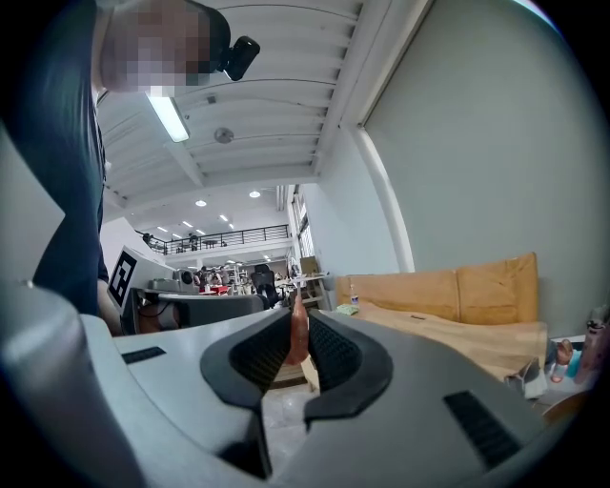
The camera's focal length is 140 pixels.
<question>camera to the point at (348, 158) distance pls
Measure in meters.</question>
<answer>Maybe 1.508 meters.</answer>
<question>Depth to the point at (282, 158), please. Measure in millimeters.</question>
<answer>I'd estimate 2273 millimeters.</answer>
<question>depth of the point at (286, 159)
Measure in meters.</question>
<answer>Its depth is about 2.313 meters.</answer>
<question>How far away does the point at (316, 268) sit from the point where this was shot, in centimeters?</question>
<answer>Roughly 330.1 centimeters.</answer>
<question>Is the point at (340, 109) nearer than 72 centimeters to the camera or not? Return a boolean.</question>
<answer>False</answer>
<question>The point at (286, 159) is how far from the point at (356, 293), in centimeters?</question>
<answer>236.0 centimeters</answer>
